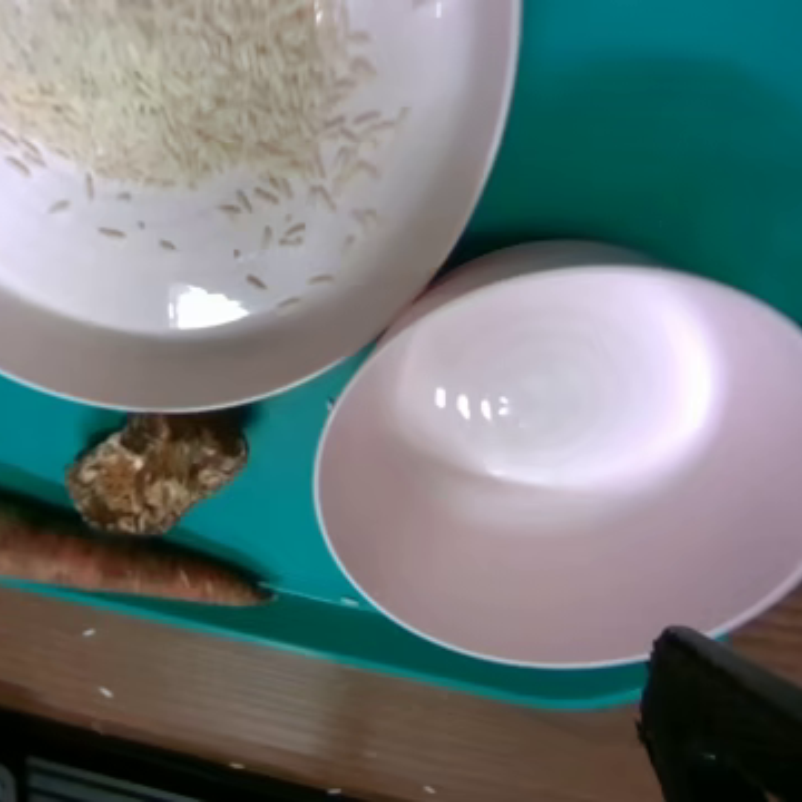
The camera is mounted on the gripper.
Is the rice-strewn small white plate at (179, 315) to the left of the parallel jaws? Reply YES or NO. YES.
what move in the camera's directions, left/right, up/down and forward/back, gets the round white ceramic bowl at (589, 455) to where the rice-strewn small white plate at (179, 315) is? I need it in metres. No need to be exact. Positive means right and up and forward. -0.12, 0.04, 0.00
